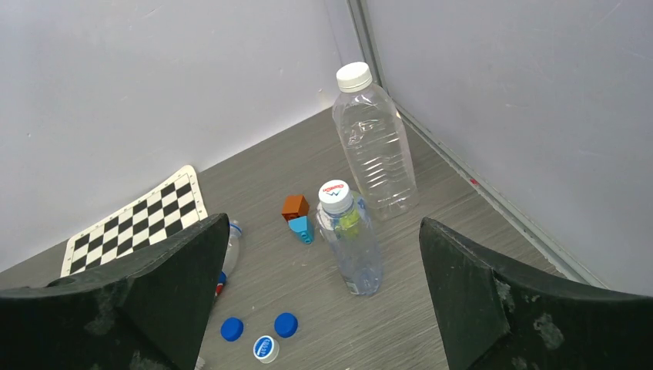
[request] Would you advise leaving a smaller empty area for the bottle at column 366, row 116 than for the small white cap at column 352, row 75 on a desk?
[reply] No
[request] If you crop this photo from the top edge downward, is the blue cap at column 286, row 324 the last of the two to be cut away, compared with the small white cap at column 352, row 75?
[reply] Yes
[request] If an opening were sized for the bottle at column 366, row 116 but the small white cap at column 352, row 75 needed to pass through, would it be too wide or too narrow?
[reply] Too wide
